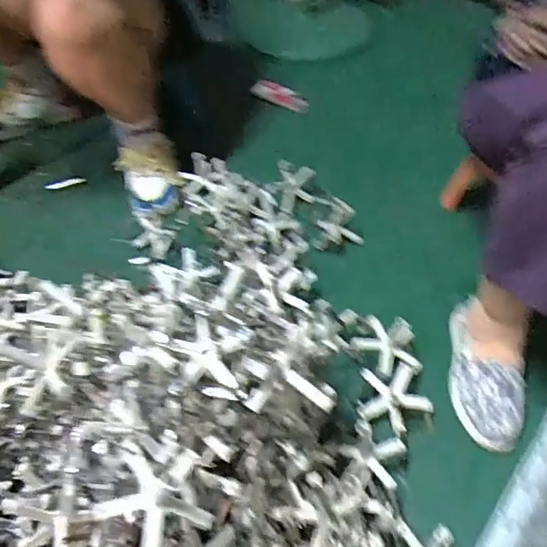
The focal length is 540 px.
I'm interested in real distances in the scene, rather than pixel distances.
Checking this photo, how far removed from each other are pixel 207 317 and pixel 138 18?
667mm

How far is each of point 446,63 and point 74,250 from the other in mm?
1161

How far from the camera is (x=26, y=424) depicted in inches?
28.57

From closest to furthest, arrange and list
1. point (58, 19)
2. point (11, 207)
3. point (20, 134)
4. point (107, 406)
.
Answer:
1. point (107, 406)
2. point (58, 19)
3. point (11, 207)
4. point (20, 134)

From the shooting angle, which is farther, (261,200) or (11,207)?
(11,207)

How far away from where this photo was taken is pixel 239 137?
1477 mm

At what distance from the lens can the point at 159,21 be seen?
1064 millimetres

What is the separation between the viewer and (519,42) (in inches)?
32.14

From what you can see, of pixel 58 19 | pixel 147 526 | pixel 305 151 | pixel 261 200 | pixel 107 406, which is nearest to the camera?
pixel 147 526

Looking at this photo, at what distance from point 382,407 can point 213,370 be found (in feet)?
1.138

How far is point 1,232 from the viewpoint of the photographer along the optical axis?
1147 mm

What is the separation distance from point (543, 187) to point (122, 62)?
0.792 m

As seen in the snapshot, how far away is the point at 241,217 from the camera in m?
1.128

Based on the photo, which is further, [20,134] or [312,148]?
[312,148]

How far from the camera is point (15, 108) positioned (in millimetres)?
1356

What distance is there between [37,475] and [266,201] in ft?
2.085

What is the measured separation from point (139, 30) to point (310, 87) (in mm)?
615

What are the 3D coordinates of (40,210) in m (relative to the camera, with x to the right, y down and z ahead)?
(-0.541, -0.147, 1.263)

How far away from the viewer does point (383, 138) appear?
1588 mm

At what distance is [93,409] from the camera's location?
2.160ft

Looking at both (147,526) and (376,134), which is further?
(376,134)

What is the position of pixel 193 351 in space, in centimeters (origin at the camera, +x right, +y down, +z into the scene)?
(-9.1, 8.8, 61.6)

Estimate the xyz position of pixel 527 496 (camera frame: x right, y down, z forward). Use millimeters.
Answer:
(372, 327, 796)
